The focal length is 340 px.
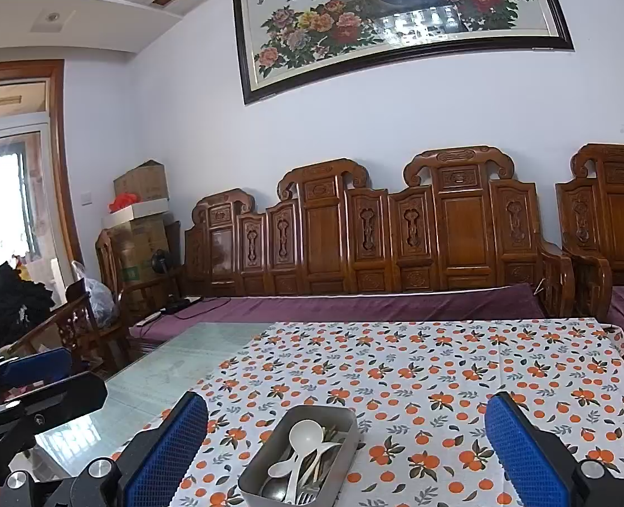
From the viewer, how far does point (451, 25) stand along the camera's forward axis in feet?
4.356

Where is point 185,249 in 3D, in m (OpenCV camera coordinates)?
(-0.885, -0.044, 2.288)

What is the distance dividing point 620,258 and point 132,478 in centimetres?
172.3

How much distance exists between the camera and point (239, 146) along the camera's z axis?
6.678ft

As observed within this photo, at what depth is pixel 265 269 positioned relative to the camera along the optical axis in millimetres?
1958

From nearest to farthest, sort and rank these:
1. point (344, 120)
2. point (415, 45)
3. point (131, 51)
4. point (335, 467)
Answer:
1. point (335, 467)
2. point (415, 45)
3. point (344, 120)
4. point (131, 51)

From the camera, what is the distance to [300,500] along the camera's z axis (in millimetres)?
372

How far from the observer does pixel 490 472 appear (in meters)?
0.354

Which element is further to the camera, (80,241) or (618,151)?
(80,241)

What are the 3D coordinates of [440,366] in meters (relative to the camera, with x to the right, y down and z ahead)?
(0.274, 0.238, 0.670)

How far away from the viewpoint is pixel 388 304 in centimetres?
141.9

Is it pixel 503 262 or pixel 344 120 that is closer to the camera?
pixel 503 262

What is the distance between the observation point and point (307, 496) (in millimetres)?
377

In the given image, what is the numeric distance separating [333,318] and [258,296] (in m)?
0.708

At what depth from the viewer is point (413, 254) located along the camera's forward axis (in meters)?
1.557

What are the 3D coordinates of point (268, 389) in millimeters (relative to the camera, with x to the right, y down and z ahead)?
(-101, 299, 720)

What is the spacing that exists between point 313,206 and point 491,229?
0.901m

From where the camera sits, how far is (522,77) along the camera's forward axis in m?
1.251

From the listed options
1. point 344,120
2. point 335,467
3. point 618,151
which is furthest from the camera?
point 344,120

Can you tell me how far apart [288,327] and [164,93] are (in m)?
2.165

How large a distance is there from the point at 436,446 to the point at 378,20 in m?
1.859

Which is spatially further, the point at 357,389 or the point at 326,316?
the point at 326,316

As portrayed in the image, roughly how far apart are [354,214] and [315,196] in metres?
0.242
